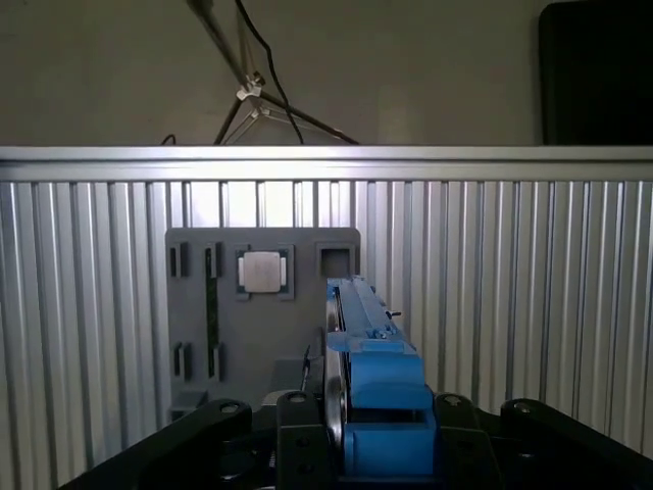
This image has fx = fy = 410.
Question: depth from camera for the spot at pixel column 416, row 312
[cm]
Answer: Roughly 44.5 cm

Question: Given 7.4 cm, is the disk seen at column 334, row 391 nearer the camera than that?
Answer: No

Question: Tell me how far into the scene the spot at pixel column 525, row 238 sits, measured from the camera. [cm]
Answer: Roughly 44.8 cm

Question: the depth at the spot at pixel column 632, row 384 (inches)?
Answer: Roughly 18.1 in

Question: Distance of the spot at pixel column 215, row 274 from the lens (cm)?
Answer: Roughly 41.3 cm

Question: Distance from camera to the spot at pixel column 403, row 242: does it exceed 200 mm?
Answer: Yes

